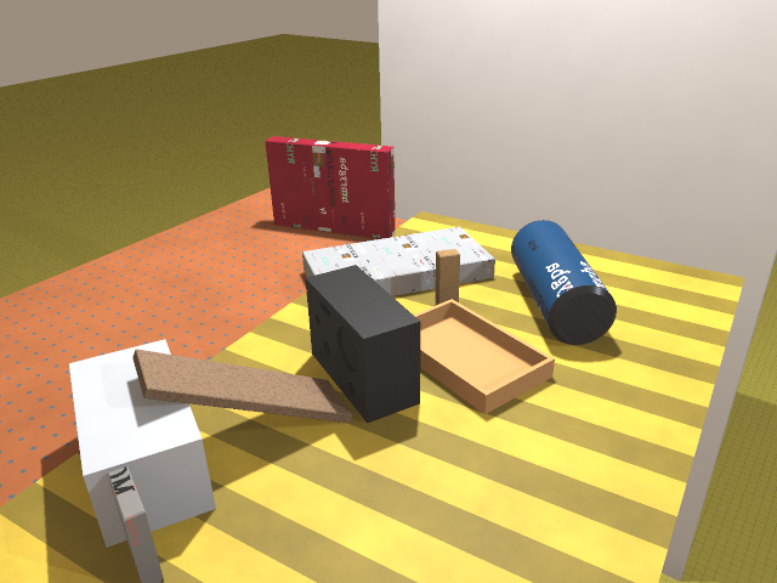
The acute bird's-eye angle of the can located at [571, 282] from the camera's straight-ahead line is 3°.
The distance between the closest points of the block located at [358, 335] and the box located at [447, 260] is 8.2 cm.
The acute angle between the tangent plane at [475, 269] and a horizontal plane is 89°.
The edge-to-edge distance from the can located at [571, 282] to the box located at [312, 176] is 13.8 cm.
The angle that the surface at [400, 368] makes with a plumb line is 0°.
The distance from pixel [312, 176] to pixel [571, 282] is 31.2 cm.
